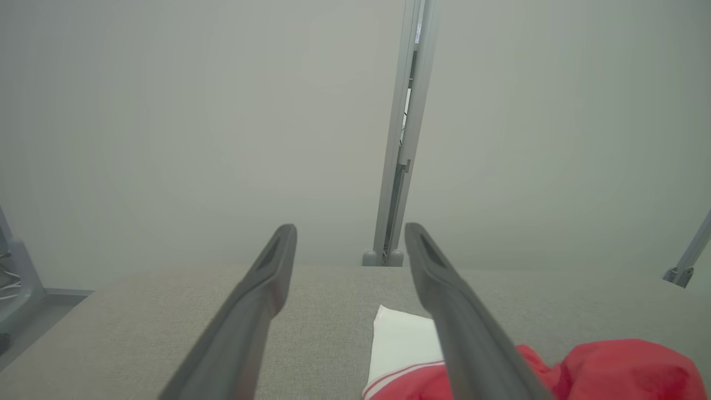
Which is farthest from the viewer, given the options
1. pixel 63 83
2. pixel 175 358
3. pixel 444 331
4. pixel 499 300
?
pixel 63 83

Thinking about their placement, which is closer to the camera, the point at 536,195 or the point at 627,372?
the point at 627,372

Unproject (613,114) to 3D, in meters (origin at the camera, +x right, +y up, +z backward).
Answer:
(0.654, 0.251, -0.656)

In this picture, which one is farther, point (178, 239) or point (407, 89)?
point (178, 239)

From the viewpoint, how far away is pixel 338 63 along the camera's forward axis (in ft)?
1.90

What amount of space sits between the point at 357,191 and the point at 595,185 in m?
0.66

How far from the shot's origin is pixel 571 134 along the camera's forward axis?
67.2cm

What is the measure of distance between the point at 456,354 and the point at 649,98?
97.6 centimetres

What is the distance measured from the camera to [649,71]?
61.5 centimetres

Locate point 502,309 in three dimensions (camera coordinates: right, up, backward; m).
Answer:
(0.215, -0.140, -0.391)

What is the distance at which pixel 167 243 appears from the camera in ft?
2.37

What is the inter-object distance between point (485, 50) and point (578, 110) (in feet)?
0.95

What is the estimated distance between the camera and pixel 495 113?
647 millimetres

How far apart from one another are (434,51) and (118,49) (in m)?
0.67

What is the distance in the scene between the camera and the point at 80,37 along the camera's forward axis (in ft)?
1.71

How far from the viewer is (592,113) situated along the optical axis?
65.3cm

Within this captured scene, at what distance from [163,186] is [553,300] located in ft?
2.79

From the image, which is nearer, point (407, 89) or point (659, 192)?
point (407, 89)

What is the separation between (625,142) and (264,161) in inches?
36.90

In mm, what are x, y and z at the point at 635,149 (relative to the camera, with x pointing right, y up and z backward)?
(753, 172, -692)

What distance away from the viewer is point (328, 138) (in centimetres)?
64.0

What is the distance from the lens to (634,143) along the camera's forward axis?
0.69 metres

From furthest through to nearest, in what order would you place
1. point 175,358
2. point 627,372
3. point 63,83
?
point 63,83 > point 175,358 > point 627,372
